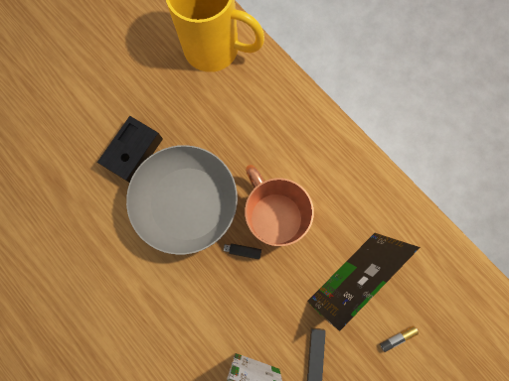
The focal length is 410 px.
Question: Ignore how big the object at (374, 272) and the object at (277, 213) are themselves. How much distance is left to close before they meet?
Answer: around 6.1 cm

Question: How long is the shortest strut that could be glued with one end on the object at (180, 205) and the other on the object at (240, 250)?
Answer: around 1.7 cm

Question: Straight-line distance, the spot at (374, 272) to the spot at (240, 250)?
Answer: around 15.0 cm

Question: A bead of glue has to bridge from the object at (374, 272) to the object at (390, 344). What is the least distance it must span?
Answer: around 5.9 cm

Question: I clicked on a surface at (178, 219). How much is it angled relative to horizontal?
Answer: around 0°

